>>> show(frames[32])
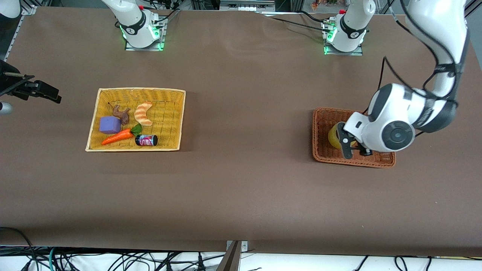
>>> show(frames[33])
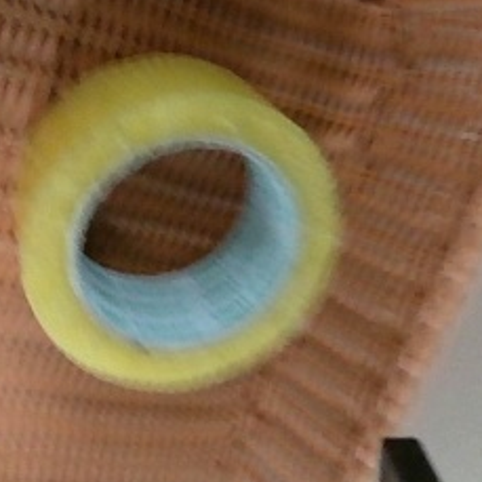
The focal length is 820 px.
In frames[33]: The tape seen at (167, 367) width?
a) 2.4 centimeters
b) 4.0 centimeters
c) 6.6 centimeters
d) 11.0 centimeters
d)
